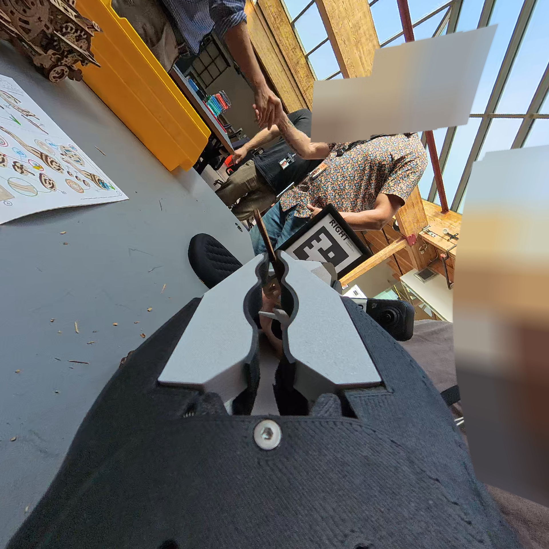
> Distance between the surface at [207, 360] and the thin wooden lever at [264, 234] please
I'd say 0.086 m.
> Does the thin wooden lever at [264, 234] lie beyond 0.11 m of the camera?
yes
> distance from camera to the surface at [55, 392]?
Close to 0.116 m.
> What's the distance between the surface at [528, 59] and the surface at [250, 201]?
Straight line: 5.663 m.
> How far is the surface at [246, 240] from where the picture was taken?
Maybe 0.681 m.
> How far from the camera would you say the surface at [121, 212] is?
It's roughly 0.249 m from the lens.
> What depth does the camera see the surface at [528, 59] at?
Approximately 3.813 m.
